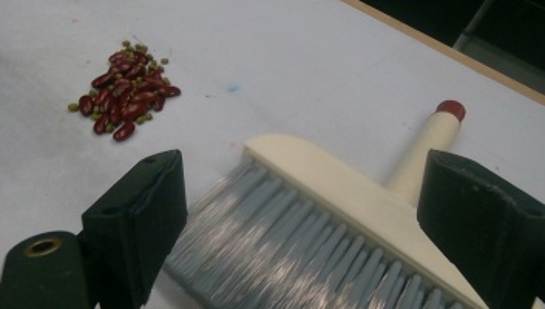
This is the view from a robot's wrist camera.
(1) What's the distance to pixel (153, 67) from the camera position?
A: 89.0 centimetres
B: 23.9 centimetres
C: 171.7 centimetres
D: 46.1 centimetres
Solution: B
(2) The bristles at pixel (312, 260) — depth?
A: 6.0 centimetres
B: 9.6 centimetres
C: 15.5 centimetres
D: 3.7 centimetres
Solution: C
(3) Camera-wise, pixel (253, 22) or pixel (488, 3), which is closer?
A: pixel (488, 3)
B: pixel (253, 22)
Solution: B
